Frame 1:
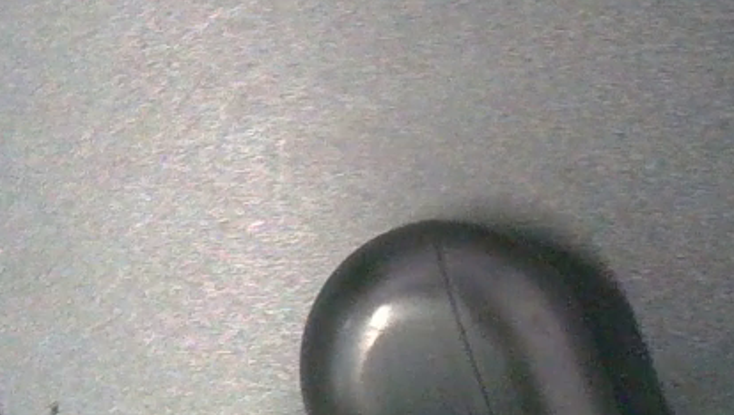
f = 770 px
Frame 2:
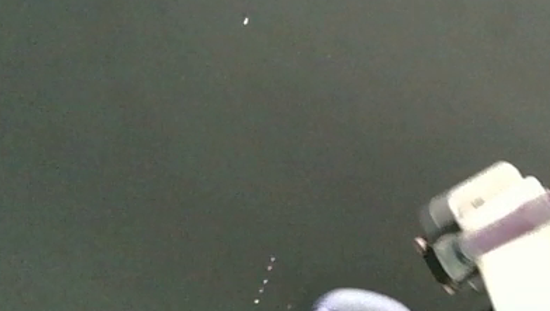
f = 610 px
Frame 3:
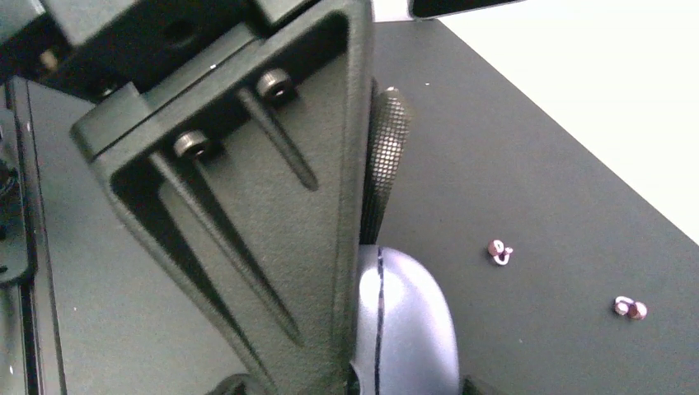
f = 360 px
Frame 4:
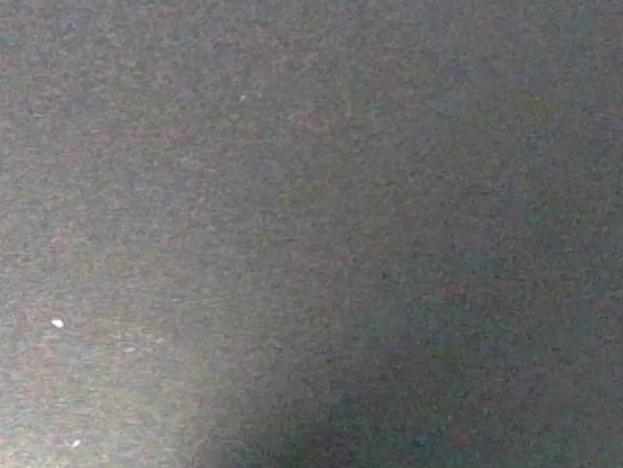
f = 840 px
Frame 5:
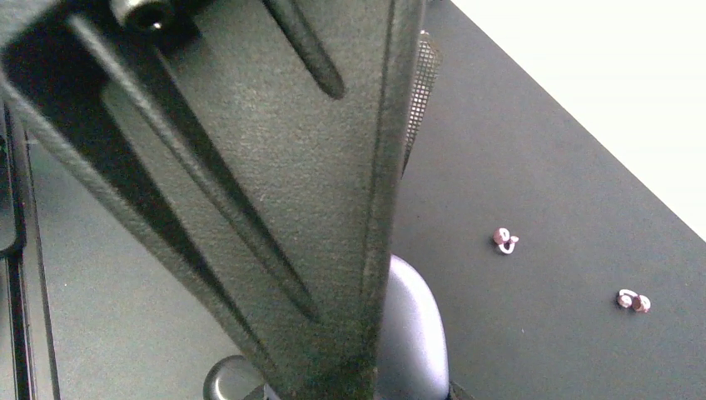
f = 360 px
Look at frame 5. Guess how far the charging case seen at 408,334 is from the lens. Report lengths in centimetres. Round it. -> 9 cm
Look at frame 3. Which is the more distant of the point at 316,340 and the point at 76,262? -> The point at 76,262
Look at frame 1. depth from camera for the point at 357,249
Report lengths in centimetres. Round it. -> 12 cm
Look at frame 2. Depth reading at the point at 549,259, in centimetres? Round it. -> 20 cm
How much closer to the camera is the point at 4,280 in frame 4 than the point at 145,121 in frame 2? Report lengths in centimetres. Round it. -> 27 cm
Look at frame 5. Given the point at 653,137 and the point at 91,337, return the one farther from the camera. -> The point at 653,137
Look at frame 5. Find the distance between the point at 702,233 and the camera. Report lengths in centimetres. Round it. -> 50 cm
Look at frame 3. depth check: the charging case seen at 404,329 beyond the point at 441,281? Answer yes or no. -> No
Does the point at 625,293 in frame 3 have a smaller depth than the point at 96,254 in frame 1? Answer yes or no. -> No
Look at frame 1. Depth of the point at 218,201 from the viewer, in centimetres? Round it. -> 12 cm
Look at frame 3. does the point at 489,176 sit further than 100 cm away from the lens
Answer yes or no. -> No
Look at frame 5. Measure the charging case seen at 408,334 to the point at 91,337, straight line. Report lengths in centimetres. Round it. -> 26 cm
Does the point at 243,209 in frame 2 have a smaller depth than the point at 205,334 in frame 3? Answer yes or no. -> No
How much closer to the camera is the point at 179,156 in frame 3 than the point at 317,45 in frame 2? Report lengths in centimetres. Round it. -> 38 cm
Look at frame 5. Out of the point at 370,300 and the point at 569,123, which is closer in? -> The point at 370,300
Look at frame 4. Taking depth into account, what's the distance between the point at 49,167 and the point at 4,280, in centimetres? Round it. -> 2 cm
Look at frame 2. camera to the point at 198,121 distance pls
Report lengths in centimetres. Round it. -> 40 cm
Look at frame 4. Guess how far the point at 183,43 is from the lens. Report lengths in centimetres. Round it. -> 12 cm
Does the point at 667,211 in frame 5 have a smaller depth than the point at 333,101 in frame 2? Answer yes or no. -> No
